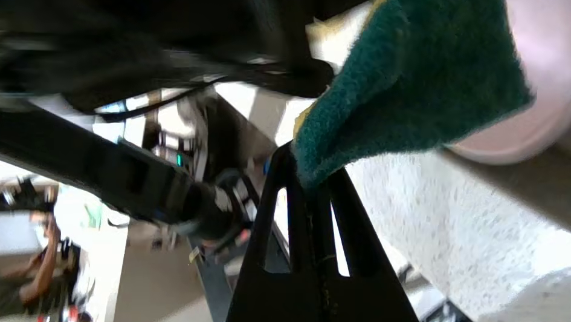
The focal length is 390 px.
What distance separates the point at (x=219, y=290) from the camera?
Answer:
23.1 in
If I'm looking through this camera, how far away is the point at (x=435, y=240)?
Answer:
13.0 in
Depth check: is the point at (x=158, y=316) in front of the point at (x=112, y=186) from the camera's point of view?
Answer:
no
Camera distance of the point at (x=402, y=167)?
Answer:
14.0 in
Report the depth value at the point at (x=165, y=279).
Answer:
78.0 in
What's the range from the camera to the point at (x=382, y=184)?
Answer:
14.7 in
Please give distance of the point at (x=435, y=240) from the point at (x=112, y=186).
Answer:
13.2 in
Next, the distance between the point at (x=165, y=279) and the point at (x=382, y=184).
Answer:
73.3 in
